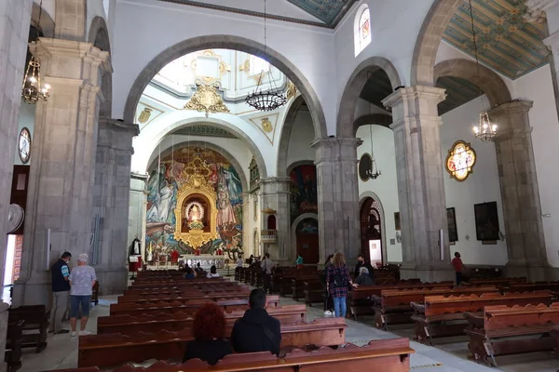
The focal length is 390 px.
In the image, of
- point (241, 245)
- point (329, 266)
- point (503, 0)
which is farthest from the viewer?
point (241, 245)

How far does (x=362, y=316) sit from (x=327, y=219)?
18.9 feet

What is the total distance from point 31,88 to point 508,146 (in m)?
12.2

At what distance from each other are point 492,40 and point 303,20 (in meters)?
6.59

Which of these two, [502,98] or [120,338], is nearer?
[120,338]

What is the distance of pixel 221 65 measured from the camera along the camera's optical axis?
2280cm

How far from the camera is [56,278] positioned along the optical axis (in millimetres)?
6258

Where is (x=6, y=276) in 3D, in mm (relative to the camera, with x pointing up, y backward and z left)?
(-3484, -15039, 10488)

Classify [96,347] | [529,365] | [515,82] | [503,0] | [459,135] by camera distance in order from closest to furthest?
[96,347] < [529,365] < [503,0] < [515,82] < [459,135]

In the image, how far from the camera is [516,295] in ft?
18.7

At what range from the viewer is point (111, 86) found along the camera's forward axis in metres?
12.1

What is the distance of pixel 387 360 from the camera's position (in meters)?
2.75

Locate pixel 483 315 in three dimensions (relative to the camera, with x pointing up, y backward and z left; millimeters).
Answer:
(-1559, -4703, -2442)

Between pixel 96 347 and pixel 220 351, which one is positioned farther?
pixel 96 347

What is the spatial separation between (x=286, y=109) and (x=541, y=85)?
11532 millimetres

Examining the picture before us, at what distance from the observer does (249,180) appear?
27172 mm

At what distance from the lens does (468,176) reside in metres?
13.9

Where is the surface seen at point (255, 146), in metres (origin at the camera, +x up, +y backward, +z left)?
(2.25, -22.25, 1.35)

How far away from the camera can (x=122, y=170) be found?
12.0m

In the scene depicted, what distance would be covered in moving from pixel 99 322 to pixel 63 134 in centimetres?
441

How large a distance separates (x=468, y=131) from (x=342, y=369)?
43.7ft

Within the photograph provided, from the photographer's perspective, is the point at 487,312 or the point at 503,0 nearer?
the point at 487,312

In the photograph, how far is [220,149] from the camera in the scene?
27.2 metres
